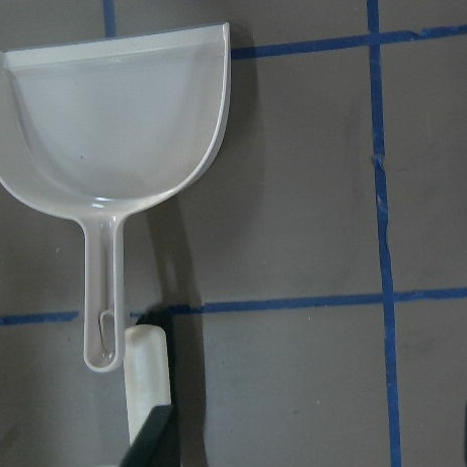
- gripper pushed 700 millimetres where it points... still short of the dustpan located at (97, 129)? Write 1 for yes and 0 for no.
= 0
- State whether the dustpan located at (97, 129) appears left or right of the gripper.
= left
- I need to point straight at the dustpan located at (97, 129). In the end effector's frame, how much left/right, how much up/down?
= 192 millimetres to the left, then 134 millimetres up
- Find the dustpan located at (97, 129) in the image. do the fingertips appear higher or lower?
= lower
